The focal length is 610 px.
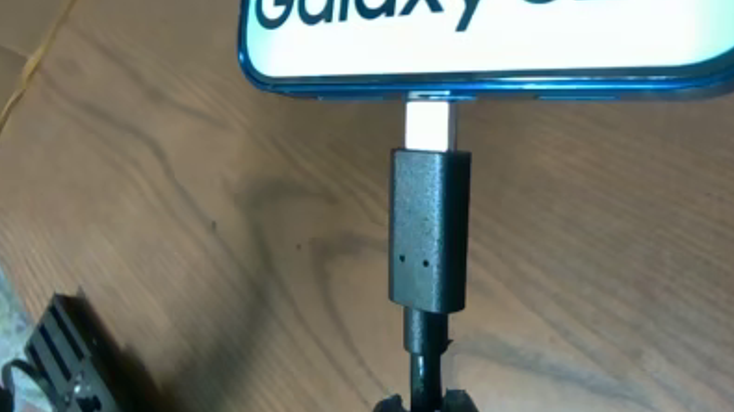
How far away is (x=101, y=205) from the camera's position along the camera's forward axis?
1.879 feet

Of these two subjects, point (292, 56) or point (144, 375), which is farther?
point (144, 375)

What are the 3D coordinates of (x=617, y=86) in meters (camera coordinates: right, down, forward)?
(0.027, -0.013, 0.064)

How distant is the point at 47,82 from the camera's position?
0.736 metres

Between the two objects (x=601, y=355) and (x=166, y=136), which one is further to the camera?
(x=166, y=136)

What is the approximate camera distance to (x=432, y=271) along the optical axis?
0.087 meters

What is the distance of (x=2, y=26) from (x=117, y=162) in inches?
12.17

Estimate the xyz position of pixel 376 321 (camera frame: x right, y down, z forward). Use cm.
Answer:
(0.6, 6.6, 34.0)

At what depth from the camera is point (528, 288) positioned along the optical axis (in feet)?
0.954

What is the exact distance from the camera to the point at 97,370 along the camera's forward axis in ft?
1.479

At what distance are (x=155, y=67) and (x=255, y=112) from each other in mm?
176

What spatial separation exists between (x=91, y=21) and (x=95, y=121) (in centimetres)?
15.6

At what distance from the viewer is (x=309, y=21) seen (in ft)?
0.280

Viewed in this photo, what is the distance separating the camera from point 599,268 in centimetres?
27.3

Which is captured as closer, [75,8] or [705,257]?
[705,257]

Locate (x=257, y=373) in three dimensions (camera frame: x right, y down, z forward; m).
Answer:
(-0.069, 0.107, 0.384)

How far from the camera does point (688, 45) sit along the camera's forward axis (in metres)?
0.059

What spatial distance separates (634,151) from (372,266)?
0.157 meters

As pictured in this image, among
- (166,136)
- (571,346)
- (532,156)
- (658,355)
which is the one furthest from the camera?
(166,136)

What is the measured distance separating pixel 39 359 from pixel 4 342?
0.439 m

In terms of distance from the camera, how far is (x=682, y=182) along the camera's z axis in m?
0.262

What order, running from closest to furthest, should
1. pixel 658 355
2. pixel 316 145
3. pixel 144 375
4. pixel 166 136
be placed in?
pixel 658 355 < pixel 316 145 < pixel 144 375 < pixel 166 136

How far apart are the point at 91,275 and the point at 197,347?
0.174 metres
